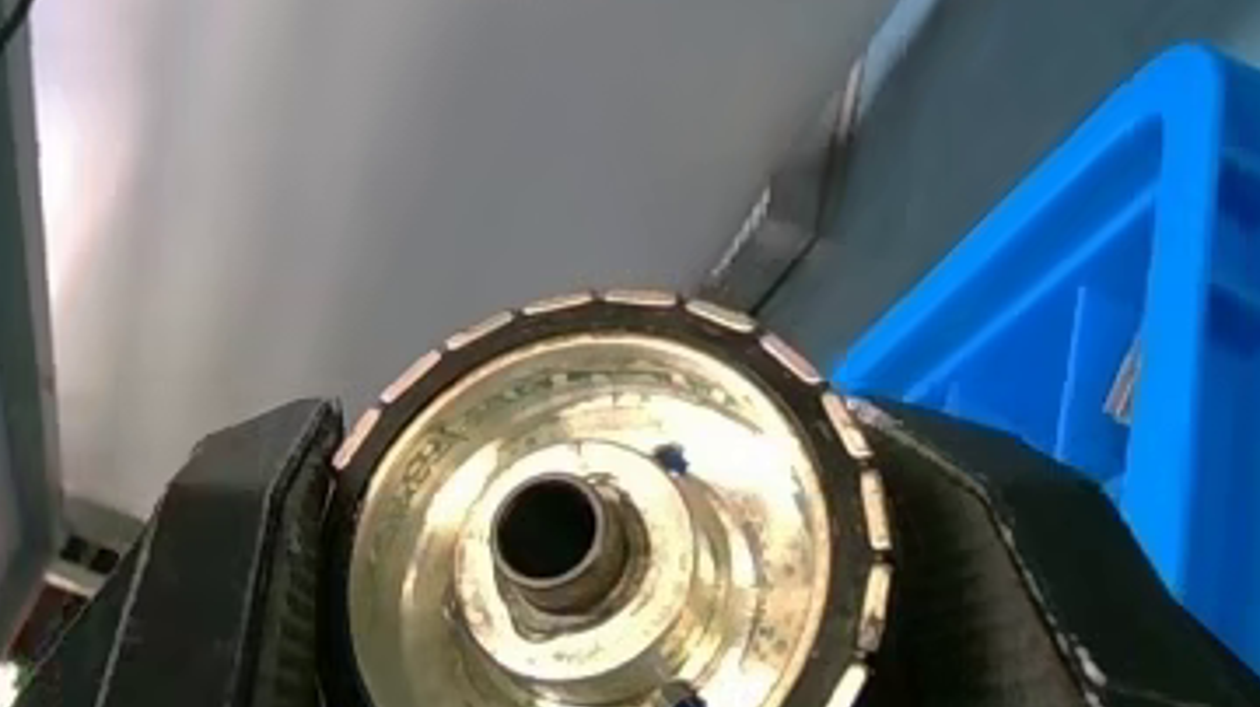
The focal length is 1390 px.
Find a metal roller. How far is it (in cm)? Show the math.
Pixel: (607, 624)
Endpoints: (330, 593), (890, 593)
Span in pixels = 890 - 330 = 560 px
True span ≈ 3.5 cm
Distance = focal length * true span / span in pixels = 1390 * 3.5 / 560 = 8.7 cm
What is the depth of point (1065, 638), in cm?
6.7
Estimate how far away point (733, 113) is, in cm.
70.2
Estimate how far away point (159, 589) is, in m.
0.074
